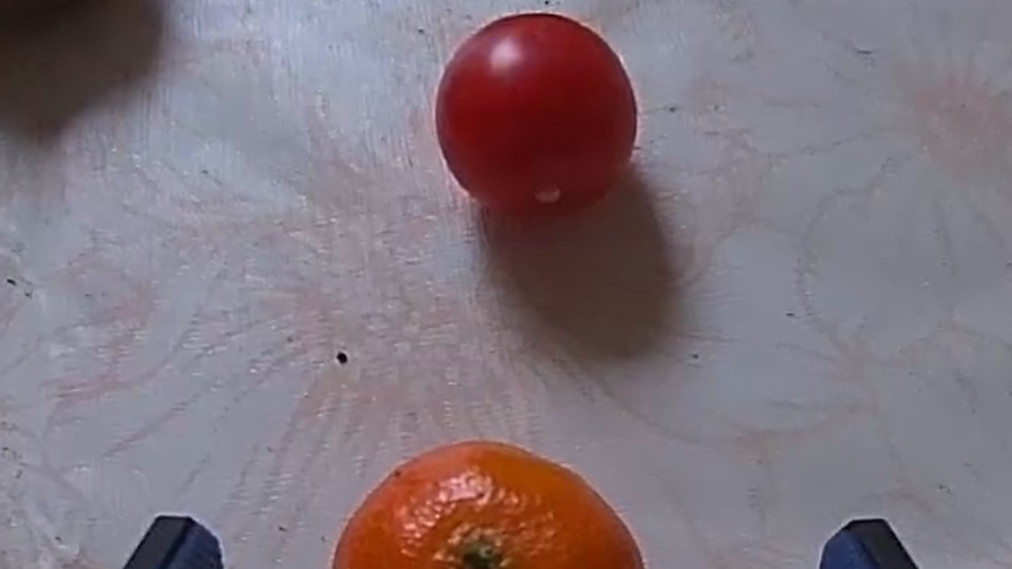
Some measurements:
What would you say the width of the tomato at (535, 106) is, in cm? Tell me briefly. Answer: In reality, the tomato at (535, 106) is 3.0 cm wide.
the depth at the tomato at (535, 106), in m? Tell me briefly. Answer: Seen from the camera, the tomato at (535, 106) lies at a depth of 0.137 m.
